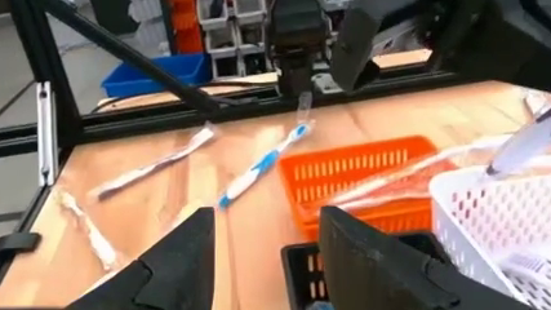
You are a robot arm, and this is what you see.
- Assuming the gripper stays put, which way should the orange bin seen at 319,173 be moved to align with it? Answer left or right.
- left
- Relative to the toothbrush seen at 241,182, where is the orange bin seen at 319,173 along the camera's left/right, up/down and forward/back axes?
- right: 3.0 inches, up: 0.5 inches, back: 2.1 inches
